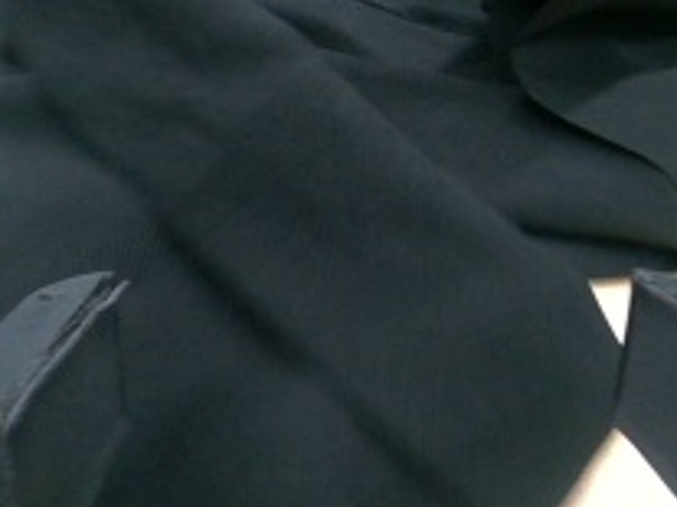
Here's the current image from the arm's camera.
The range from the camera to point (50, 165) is 8 inches.
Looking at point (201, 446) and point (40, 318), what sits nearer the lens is point (40, 318).
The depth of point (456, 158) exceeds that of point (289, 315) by 2 inches.
